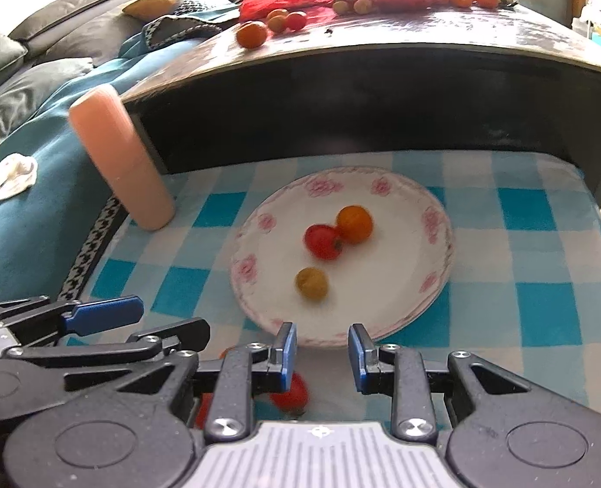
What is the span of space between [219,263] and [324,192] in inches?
4.99

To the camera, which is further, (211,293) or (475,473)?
(211,293)

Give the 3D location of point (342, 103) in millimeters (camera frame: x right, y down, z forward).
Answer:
(42, -146, 310)

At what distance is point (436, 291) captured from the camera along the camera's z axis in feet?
0.658

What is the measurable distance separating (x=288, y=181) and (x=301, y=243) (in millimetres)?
105

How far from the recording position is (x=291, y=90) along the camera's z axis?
0.308m

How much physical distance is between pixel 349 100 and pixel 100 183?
0.324 m

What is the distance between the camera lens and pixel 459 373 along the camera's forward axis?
74 mm

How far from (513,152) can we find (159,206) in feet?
1.364

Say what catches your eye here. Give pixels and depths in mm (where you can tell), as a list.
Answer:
- red tomato (294, 395)
- orange tomato (353, 224): 267 mm
- pink cylinder (123, 158): 301 mm

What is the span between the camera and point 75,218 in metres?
0.327

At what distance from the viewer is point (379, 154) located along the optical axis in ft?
1.139

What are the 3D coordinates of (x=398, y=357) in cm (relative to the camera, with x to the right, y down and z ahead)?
(2.9, 3.4, 8.9)

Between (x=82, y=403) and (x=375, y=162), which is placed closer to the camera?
(x=82, y=403)

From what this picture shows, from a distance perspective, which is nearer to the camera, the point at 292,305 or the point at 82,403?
the point at 82,403

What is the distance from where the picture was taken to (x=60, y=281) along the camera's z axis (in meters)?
0.304

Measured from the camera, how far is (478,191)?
286 mm

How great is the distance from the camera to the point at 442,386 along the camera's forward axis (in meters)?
0.083
